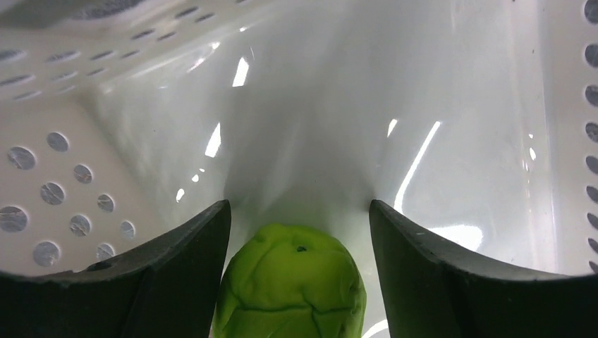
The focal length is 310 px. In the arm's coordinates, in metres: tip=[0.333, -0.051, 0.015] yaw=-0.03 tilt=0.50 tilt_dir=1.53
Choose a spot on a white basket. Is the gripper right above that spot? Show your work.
White basket: at (300, 108)
Where the gripper would land: (299, 207)
Gap right in the picture ≈ 0.001 m
Gap up in the picture ≈ 0.048 m
Picture right, in the arm's axes = (cos(yaw), sin(yaw)) = (cos(-0.03), sin(-0.03)) = (1.000, -0.030)
Picture up, in the arm's axes = (-sin(yaw), cos(yaw)) = (0.030, 1.000)
Move = gap right · picture right + gap up · picture up = 0.001 · (1.000, -0.030) + 0.048 · (0.030, 1.000) = (0.002, 0.048) m
Goal = tip + move = (0.333, -0.051) + (0.002, 0.048) = (0.335, -0.003) m
Length of the move = √(0.002² + 0.048²) = 0.048 m
Lined up (within 0.02 m)? 0.048 ≥ 0.02, so no
